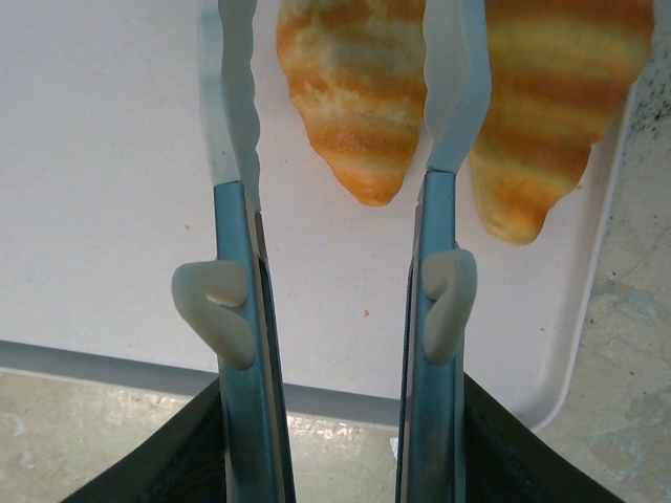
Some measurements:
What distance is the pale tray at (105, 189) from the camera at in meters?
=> 0.209
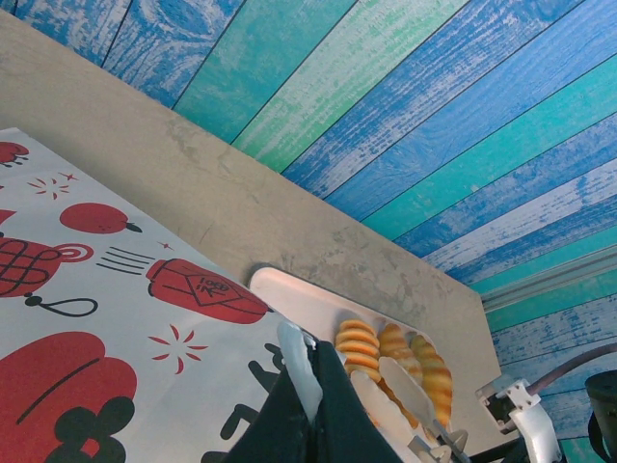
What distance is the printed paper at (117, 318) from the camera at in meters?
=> 0.203
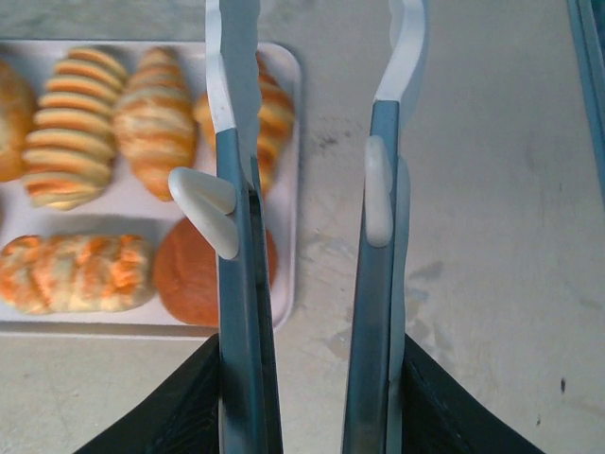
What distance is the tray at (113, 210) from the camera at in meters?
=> 0.319
